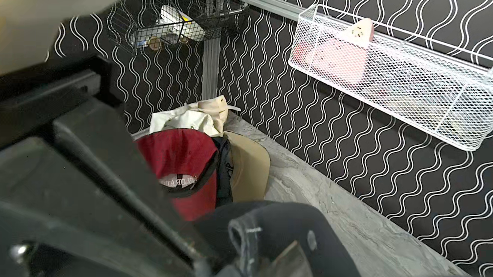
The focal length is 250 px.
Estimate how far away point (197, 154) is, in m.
0.605
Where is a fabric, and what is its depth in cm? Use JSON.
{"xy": [202, 116], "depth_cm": 75.1}
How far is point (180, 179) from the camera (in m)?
0.620
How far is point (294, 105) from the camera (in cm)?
80.8
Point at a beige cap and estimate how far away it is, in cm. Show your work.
Position in the image: (250, 156)
Edges: (233, 166), (269, 163)
Size in the image = sqrt((269 - 233)^2 + (166 - 163)^2) = 36 px
Physical size ≈ 9.9 cm
Depth = focal length * physical size / size in the image = 250 * 9.9 / 36 = 68.8 cm
